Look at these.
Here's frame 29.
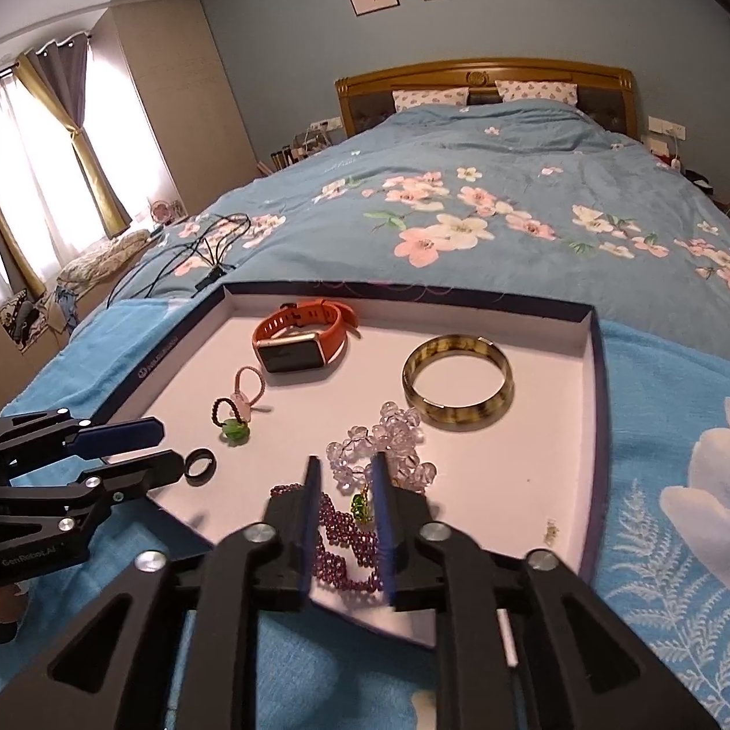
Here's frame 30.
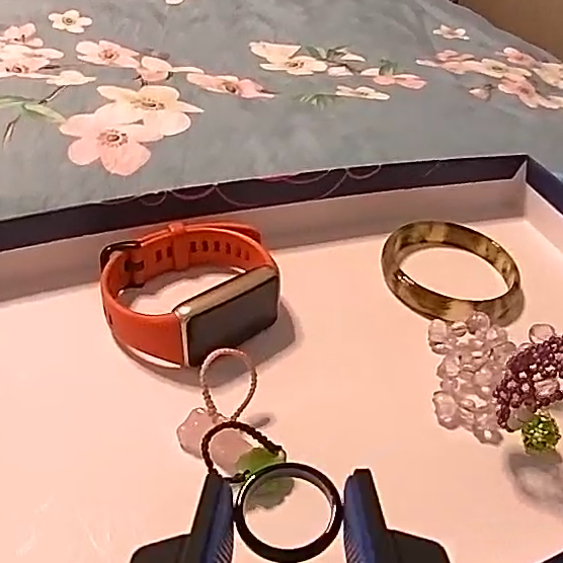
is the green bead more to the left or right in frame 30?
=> right
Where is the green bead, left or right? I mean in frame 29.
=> left
